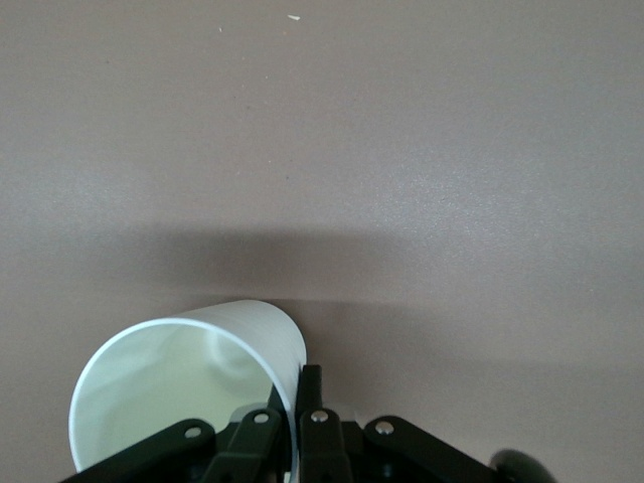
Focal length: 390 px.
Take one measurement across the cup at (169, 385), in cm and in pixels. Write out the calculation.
Actual size ≈ 7.3 cm
Endpoints: (77, 382), (296, 391)
Size in the image = √((296 − 77)² + (391 − 382)²) = 219 px
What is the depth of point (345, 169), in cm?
20.1
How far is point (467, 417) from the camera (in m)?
0.20
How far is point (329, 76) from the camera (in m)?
0.20
